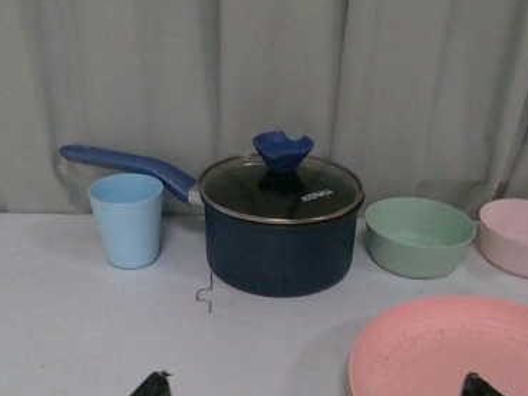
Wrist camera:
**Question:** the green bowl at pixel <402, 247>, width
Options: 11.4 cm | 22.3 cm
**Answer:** 11.4 cm

